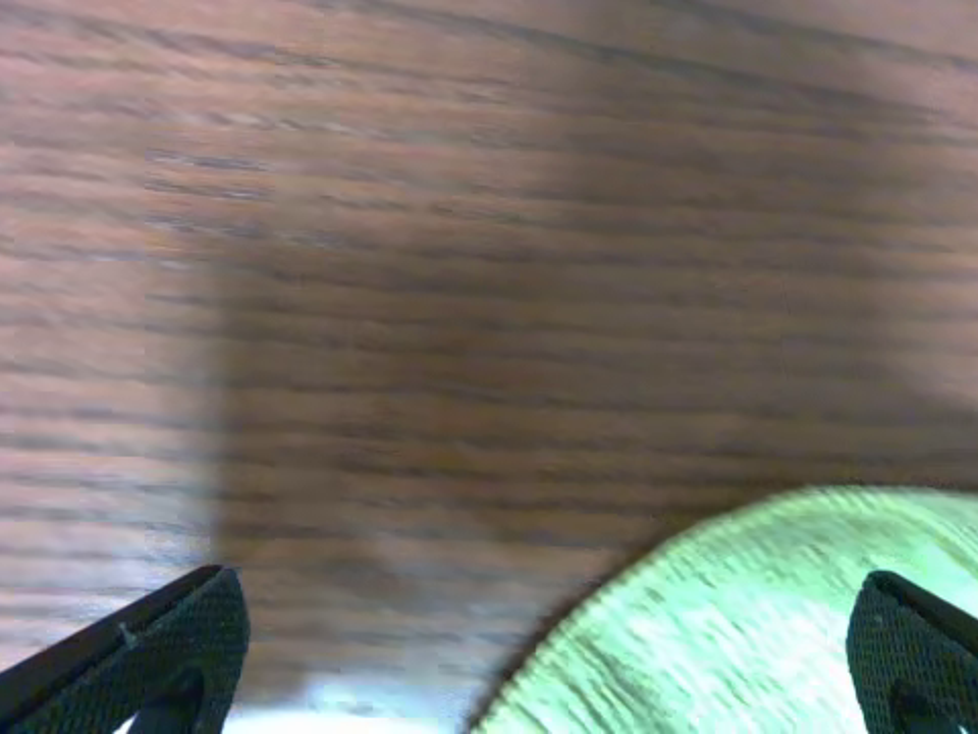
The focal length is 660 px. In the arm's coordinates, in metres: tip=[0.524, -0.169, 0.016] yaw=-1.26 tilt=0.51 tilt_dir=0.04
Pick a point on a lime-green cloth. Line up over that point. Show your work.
Lime-green cloth: at (701, 645)
Spot straight below the gripper: (518, 568)
Offset right in the picture ~ 0.032 m
Offset up in the picture ~ -0.014 m
Picture right, in the arm's axes = (cos(yaw), sin(yaw)) = (cos(-1.26), sin(-1.26)) = (0.306, -0.952)
Picture up, in the arm's axes = (-sin(yaw), cos(yaw)) = (0.952, 0.306)
Move = offset right * picture right + offset up * picture up = 0.032 * (0.306, -0.952) + (-0.014) * (0.952, 0.306) = (-0.004, -0.035) m
Goal = tip + move = (0.524, -0.169) + (-0.004, -0.035) = (0.520, -0.204) m
Distance to move = sqrt((-0.004)**2 + (-0.035)**2) = 0.035 m
Lined up to begin with (within 0.02 m)? 0.035 >= 0.02, so no
